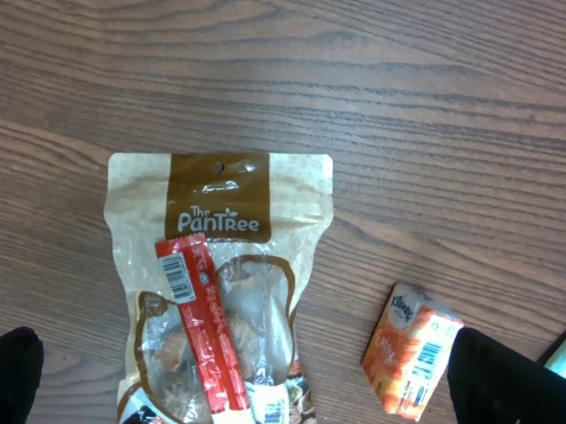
To make the snack pouch at (252, 199) bump the packet at (405, 361) by a sideways shove, should the shove go rightward or leftward, as the camera sees it?

rightward

If you spun the picture half a turn, which of the packet at (405, 361) or the snack pouch at (252, 199) would sit lower in the frame?

the snack pouch

If a detector's box slid from the packet at (405, 361) onto the snack pouch at (252, 199) by mistake, did it slide right or left?

left

Taking the top-left corner as the origin, which would have the minimum y pixel coordinate, the snack pouch at (252, 199) or the packet at (405, 361)?

the snack pouch

